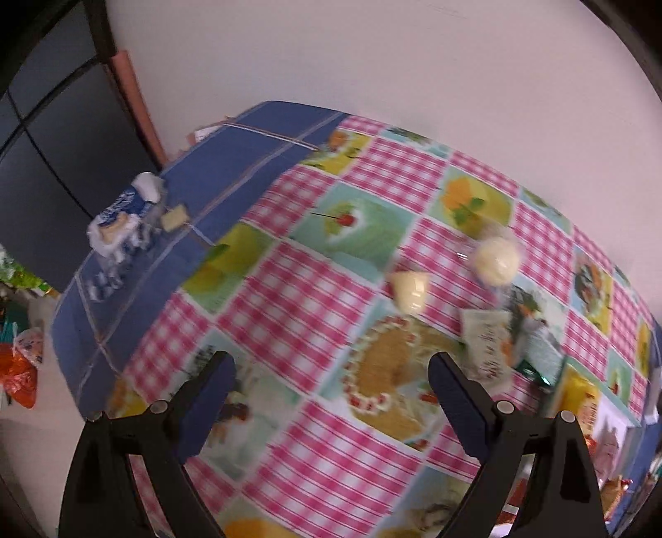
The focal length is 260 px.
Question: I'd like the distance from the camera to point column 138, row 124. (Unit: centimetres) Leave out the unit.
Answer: 81.1

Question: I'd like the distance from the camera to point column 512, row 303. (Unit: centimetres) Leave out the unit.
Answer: 24.0

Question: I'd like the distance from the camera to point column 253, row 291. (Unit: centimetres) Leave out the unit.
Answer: 26.1

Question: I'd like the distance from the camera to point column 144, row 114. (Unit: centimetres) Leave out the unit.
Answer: 80.4

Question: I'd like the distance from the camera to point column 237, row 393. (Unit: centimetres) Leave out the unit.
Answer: 21.4

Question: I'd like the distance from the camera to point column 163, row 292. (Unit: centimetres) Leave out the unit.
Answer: 26.4

